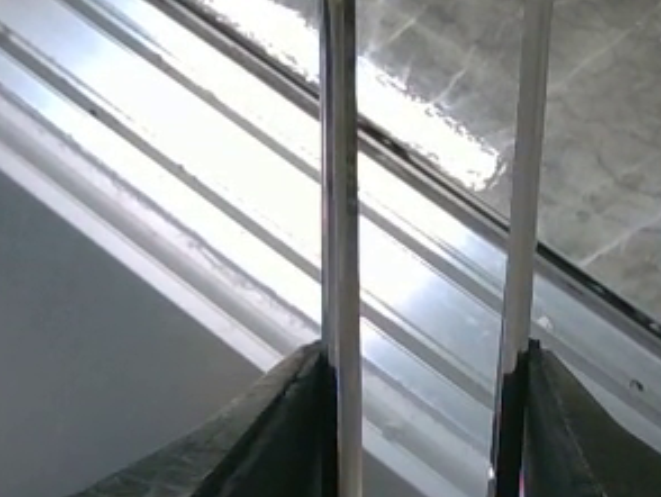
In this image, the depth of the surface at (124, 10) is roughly thirty-three centimetres.
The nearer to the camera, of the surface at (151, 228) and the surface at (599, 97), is the surface at (599, 97).
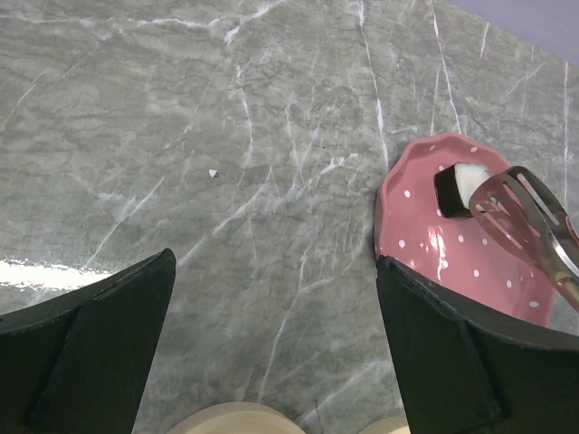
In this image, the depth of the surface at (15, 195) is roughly twenty centimetres.
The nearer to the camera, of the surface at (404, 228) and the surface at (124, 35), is the surface at (124, 35).
